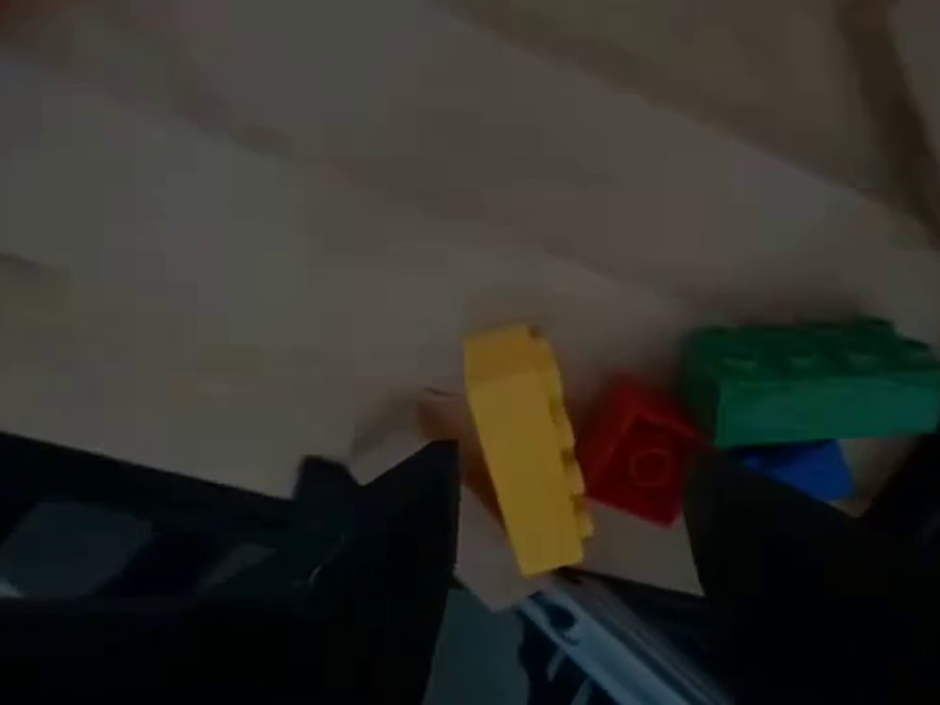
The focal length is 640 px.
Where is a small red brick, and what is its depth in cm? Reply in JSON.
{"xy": [639, 449], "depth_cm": 17.8}
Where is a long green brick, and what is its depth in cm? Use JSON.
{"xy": [815, 382], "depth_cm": 16.2}
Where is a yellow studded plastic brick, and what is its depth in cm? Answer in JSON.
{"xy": [529, 449], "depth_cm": 15.9}
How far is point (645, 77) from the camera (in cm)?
15.5
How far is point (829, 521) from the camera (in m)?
0.075
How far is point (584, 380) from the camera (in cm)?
19.0
